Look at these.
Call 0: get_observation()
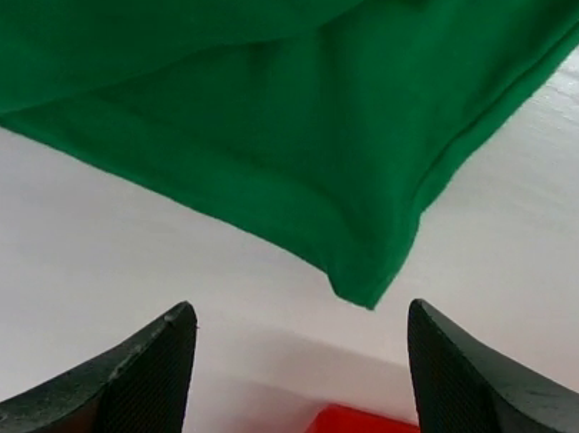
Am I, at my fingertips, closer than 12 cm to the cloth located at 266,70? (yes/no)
Yes.
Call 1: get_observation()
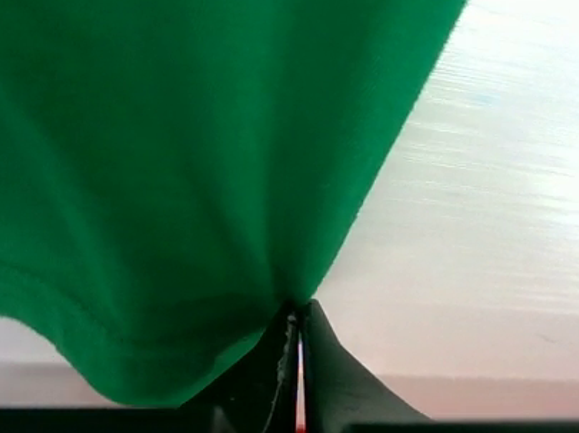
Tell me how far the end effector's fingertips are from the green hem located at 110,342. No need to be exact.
roughly 5 cm
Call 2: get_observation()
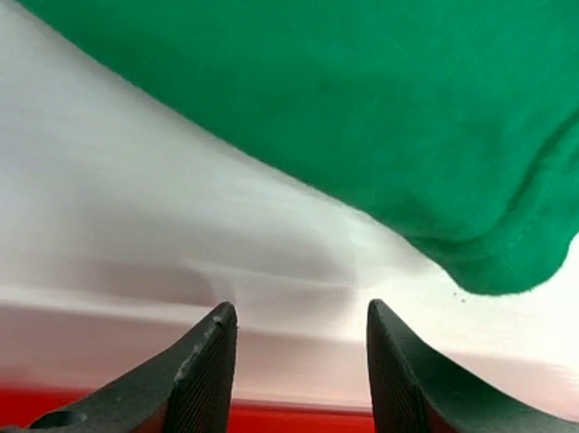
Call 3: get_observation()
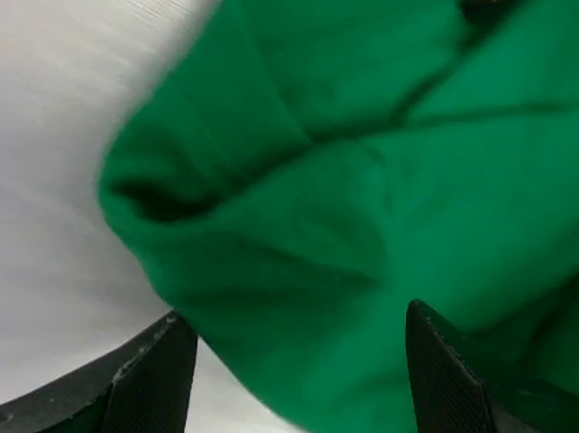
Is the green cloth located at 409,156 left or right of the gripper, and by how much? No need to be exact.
Something like 3 cm right.
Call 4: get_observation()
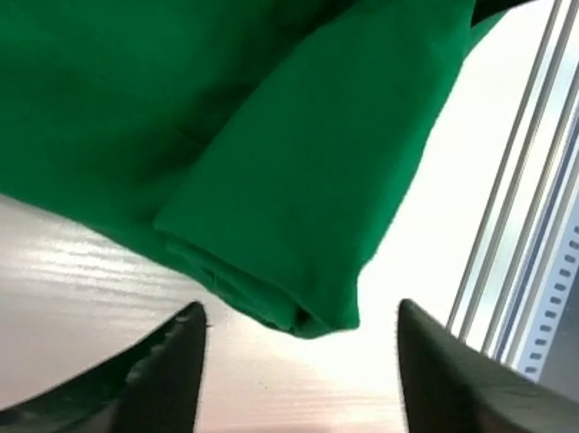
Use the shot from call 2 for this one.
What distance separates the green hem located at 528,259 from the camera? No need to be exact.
Estimated at 14 cm.
